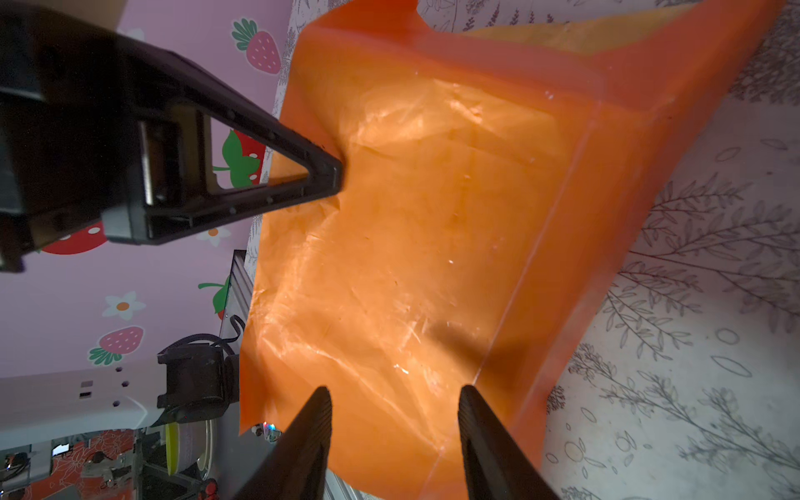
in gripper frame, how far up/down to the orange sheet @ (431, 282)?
Up 24 mm
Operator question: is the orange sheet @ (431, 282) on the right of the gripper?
Yes
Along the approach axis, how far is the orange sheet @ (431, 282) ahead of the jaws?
32 mm
